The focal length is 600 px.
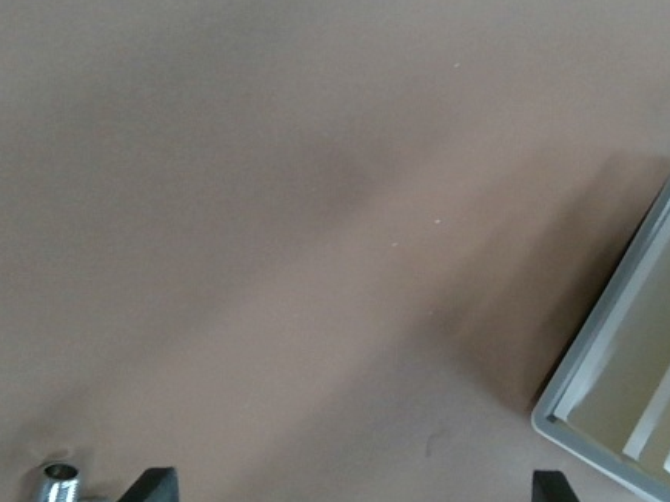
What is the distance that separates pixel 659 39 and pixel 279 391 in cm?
39.9

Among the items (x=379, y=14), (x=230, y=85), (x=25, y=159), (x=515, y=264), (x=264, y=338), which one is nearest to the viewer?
(x=25, y=159)

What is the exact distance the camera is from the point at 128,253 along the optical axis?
0.937ft

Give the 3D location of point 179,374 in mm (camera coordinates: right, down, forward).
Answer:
(-81, 65, 318)

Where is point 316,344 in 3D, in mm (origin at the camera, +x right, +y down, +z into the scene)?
(-11, 56, 361)

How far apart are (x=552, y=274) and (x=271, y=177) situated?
0.877 ft

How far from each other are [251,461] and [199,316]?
0.105 metres

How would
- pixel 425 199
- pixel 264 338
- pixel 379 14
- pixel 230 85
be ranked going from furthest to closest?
pixel 425 199, pixel 264 338, pixel 379 14, pixel 230 85

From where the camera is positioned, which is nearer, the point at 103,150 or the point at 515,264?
the point at 103,150

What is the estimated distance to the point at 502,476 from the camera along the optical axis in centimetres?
52.1

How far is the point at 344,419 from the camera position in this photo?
1.286 feet

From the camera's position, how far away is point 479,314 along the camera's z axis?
0.436m

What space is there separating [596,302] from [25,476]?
1.481ft

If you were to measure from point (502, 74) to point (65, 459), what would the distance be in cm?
33.0

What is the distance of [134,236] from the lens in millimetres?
285

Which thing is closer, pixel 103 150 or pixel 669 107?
pixel 103 150

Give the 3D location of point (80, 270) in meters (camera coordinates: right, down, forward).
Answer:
(-0.112, 0.009, 0.276)

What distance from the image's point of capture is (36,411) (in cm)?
28.4

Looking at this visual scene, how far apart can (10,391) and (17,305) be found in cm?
4.1

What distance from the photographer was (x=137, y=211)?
282 mm

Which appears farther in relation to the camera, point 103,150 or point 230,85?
point 230,85

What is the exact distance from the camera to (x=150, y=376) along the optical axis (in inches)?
12.16

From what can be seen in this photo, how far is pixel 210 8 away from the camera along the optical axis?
0.273 metres
